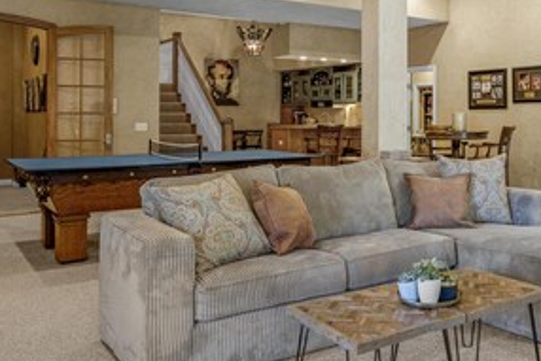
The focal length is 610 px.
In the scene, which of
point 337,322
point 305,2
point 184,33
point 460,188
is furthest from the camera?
point 184,33

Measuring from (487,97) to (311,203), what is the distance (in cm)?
554

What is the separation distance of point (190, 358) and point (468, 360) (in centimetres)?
134

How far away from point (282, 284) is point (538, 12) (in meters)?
6.15

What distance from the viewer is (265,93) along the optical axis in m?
13.8

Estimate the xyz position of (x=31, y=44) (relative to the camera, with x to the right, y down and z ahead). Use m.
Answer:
(-3.89, -2.34, 11.12)

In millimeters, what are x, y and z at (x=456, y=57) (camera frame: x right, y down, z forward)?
(2835, -1877, 8802)

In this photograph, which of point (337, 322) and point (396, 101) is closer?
point (337, 322)

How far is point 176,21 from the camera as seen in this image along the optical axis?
13.2m

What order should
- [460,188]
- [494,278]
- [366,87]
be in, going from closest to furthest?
[494,278]
[460,188]
[366,87]

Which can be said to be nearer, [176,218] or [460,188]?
[176,218]

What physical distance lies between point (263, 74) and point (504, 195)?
33.2 feet

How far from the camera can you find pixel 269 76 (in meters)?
13.8

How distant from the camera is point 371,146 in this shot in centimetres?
473

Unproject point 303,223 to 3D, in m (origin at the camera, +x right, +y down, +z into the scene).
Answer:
(0.20, 0.24, 3.50)

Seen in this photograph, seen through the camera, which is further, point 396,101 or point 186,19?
point 186,19

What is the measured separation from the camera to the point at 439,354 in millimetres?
3129

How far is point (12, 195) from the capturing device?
402 inches

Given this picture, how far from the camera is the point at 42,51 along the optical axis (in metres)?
9.98

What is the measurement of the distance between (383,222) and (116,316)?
1.63m

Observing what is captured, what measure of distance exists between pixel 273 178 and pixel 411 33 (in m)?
6.81

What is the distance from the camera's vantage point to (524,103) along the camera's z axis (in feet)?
25.4

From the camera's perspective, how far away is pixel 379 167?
4140 millimetres
